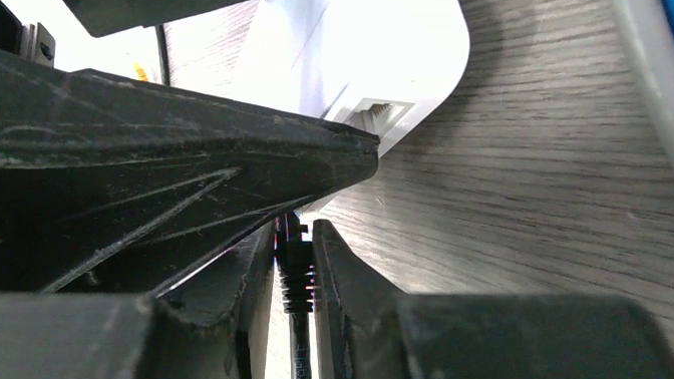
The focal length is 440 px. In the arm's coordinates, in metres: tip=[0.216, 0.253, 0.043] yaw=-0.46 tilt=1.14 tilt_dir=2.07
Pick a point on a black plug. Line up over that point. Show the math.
Black plug: at (293, 266)
Where the gripper would land: (364, 211)
Offset right in the picture ≈ 0.021 m (as if seen from straight overhead; perspective puts the point's pixel left of the landing spot)
Offset up in the picture ≈ -0.001 m
Picture right, in the arm's axes = (cos(yaw), sin(yaw)) = (cos(-0.46), sin(-0.46)) = (0.896, -0.444)
Picture up, in the arm's axes = (-sin(yaw), cos(yaw)) = (0.444, 0.896)
Move = offset right · picture right + offset up · picture up = 0.021 · (0.896, -0.444) + (-0.001) · (0.444, 0.896) = (0.018, -0.010) m
Goal = tip + move = (0.216, 0.253) + (0.018, -0.010) = (0.234, 0.243) m
Length of the move = √(0.018² + (-0.010)²) = 0.021 m
Lined up before the move (within 0.02 m)? 0.021 ≥ 0.02, so no
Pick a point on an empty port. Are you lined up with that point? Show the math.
Empty port: at (380, 114)
Where the gripper would land: (364, 211)
Offset right in the picture ≈ 0.041 m
Offset up in the picture ≈ 0.046 m
Picture right, in the arm's axes = (cos(yaw), sin(yaw)) = (cos(-0.46), sin(-0.46)) = (0.896, -0.444)
Picture up, in the arm's axes = (-sin(yaw), cos(yaw)) = (0.444, 0.896)
Move = offset right · picture right + offset up · picture up = 0.041 · (0.896, -0.444) + 0.046 · (0.444, 0.896) = (0.057, 0.023) m
Goal = tip + move = (0.216, 0.253) + (0.057, 0.023) = (0.273, 0.276) m
Length of the move = √(0.057² + 0.023²) = 0.061 m
Lined up (within 0.02 m)? 0.061 ≥ 0.02, so no
